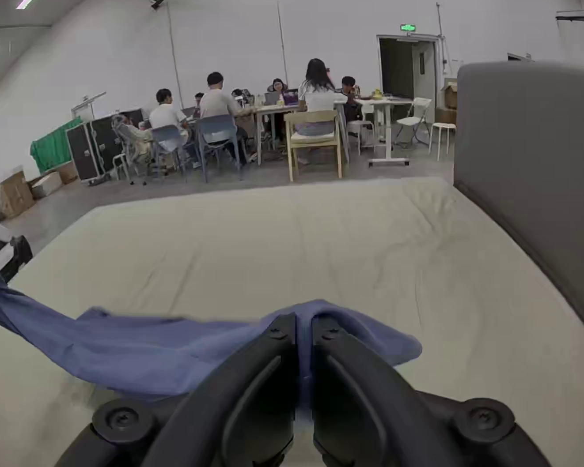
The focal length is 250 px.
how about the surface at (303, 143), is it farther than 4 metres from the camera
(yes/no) No.
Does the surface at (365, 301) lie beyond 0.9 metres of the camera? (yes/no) No.
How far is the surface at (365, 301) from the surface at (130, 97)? Approx. 7.31 metres.
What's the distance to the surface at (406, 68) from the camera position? Approx. 5.04 metres.
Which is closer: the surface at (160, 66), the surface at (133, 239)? The surface at (133, 239).
